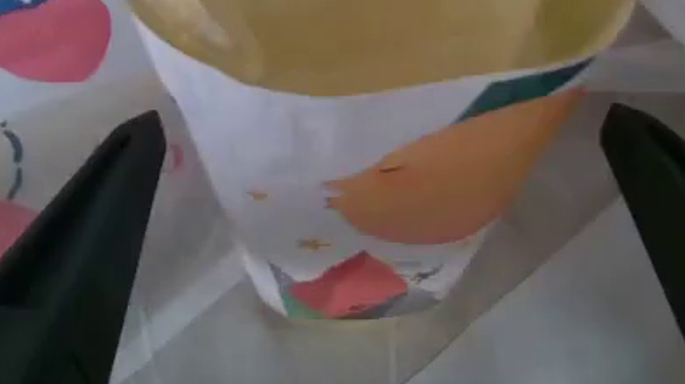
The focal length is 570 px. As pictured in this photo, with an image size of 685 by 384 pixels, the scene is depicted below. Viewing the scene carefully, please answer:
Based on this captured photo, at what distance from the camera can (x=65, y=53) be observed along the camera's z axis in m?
0.11

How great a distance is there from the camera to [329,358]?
16.3cm

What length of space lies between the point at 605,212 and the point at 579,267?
21mm

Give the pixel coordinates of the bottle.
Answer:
(390, 54)

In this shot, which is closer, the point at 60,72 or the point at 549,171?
the point at 60,72

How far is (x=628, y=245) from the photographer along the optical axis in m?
0.17

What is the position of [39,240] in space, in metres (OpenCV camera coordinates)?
(-0.045, 0.007, 0.085)

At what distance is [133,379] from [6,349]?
0.327ft

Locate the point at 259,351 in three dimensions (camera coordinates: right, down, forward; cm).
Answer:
(-2.4, 4.5, 16.5)

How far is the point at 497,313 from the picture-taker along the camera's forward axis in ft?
0.54

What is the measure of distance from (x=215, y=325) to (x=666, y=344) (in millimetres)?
124

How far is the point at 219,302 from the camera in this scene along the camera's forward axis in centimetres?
17.1

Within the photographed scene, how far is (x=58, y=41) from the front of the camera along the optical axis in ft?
0.37

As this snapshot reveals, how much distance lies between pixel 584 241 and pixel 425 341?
5.7 centimetres

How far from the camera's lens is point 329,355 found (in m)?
0.16

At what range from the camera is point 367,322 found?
6.56 inches

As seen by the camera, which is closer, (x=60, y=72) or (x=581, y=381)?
(x=60, y=72)
